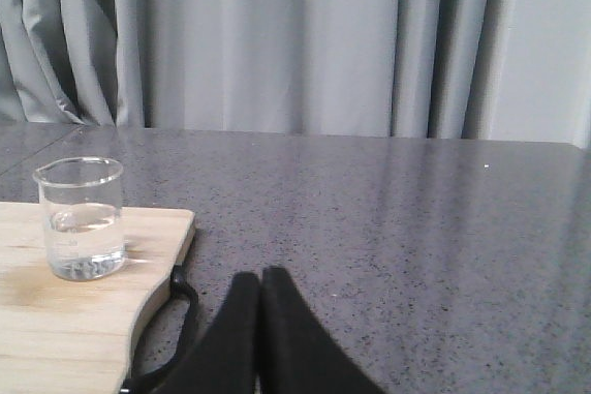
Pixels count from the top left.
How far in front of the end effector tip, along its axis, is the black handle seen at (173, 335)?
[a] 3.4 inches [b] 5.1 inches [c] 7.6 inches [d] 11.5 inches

b

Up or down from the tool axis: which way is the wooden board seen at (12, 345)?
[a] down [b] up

a

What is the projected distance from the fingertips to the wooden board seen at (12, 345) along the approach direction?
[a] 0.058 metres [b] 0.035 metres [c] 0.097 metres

c

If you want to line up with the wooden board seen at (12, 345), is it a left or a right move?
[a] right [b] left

b

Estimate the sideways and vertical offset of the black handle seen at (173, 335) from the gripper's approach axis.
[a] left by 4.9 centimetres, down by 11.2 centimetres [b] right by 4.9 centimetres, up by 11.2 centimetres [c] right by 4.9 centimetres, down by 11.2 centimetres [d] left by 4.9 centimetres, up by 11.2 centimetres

a

